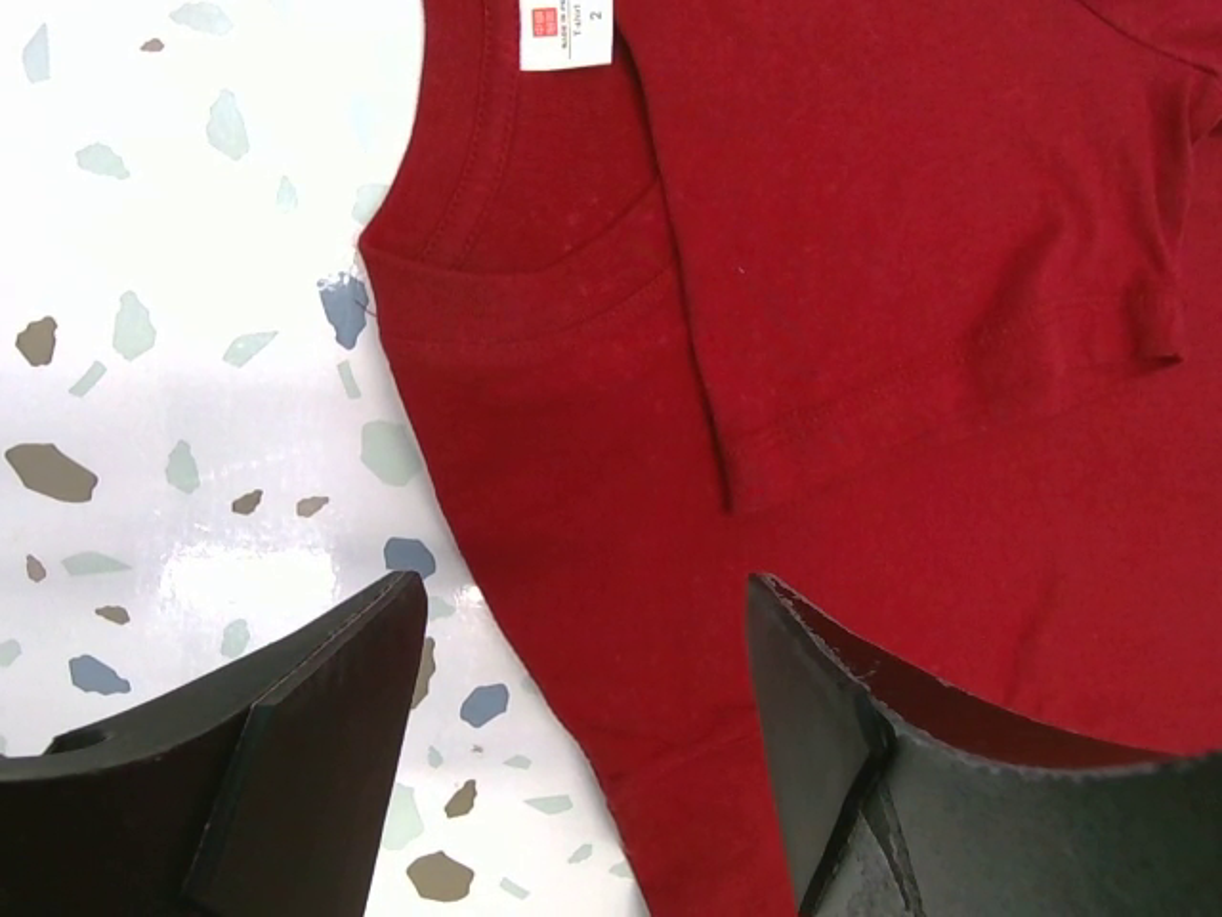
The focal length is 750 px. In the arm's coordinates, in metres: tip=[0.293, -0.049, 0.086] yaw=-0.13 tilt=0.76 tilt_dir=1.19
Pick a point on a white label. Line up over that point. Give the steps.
White label: at (566, 33)
Spot straight below the gripper: (533, 519)
Error right in the image: about 0.010 m
Error up in the image: about 0.135 m
Image right, in the arm's axes = (cos(yaw), sin(yaw)) = (cos(-0.13), sin(-0.13)) = (0.992, -0.130)
Image up, in the arm's axes = (-sin(yaw), cos(yaw)) = (0.130, 0.992)
Move = error right * image right + error up * image up = 0.010 * (0.992, -0.130) + 0.135 * (0.130, 0.992) = (0.027, 0.133) m
Target = tip + move = (0.293, -0.049) + (0.027, 0.133) = (0.320, 0.084) m
Distance to move = sqrt(0.027^2 + 0.133^2) = 0.136 m
Already lined up (within 0.02 m)? 0.136 >= 0.02, so no
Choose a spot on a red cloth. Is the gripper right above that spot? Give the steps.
Red cloth: at (587, 377)
Spot straight below the gripper: (533, 519)
Error right in the image: about 0.017 m
Error up in the image: about 0.042 m
Image right, in the arm's axes = (cos(yaw), sin(yaw)) = (cos(-0.13), sin(-0.13)) = (0.992, -0.130)
Image up, in the arm's axes = (-sin(yaw), cos(yaw)) = (0.130, 0.992)
Move = error right * image right + error up * image up = 0.017 * (0.992, -0.130) + 0.042 * (0.130, 0.992) = (0.022, 0.039) m
Target = tip + move = (0.293, -0.049) + (0.022, 0.039) = (0.315, -0.010) m
Distance to move = sqrt(0.022^2 + 0.039^2) = 0.045 m
Lined up (within 0.02 m)? 0.045 >= 0.02, so no
